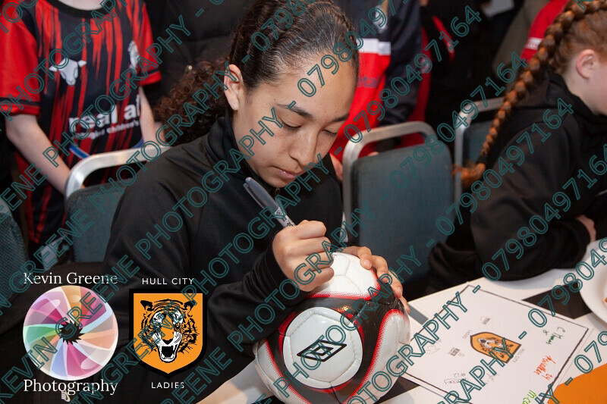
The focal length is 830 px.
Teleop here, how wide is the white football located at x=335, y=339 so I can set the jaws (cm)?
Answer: 21
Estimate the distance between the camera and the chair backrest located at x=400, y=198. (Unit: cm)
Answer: 186
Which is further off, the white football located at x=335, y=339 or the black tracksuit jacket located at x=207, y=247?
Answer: black tracksuit jacket
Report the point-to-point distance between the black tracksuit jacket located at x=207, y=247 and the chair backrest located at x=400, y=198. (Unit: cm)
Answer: 62
